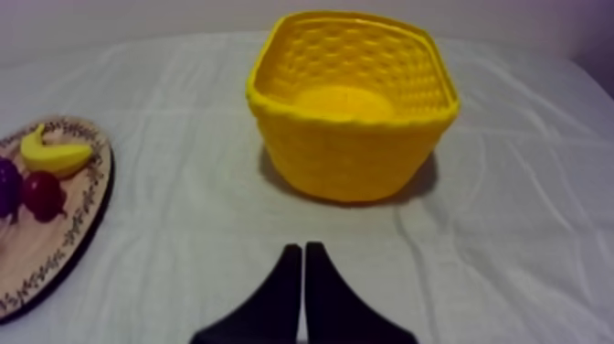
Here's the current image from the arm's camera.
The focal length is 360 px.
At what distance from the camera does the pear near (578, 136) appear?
The camera can't see the pear from here.

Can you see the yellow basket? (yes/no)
Yes.

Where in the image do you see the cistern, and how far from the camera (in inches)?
The camera can't see the cistern from here.

